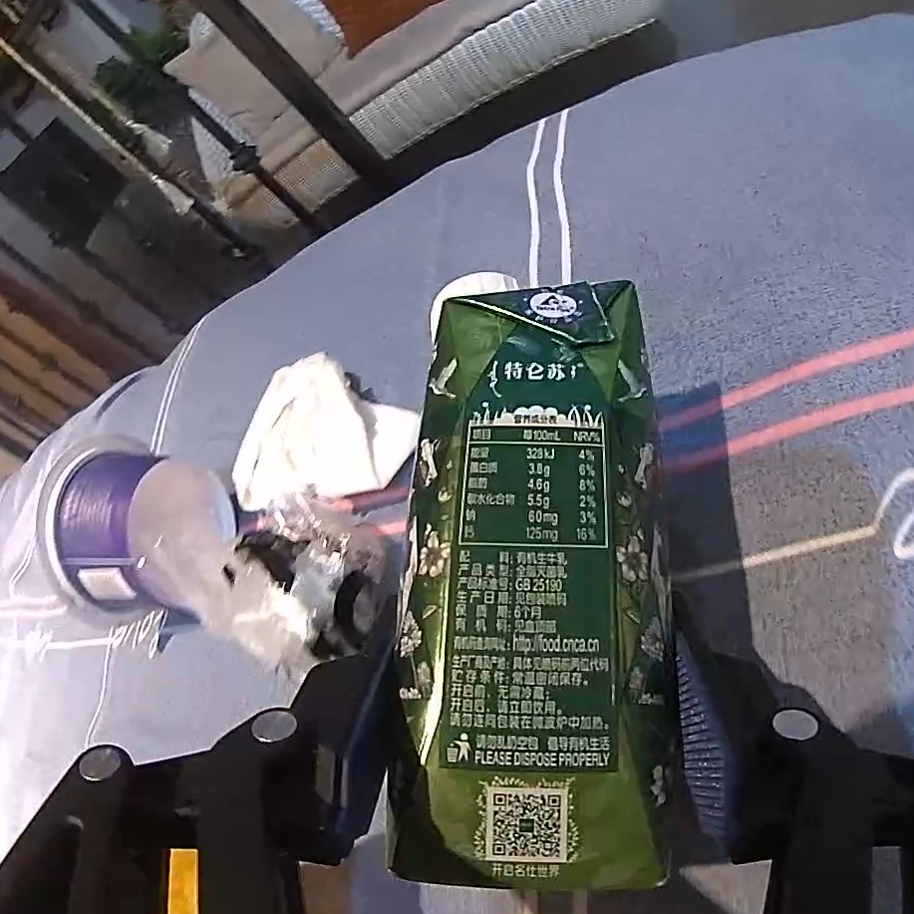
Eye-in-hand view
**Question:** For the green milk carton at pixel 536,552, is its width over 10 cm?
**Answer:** no

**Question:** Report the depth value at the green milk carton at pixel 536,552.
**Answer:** Approximately 0.097 m.

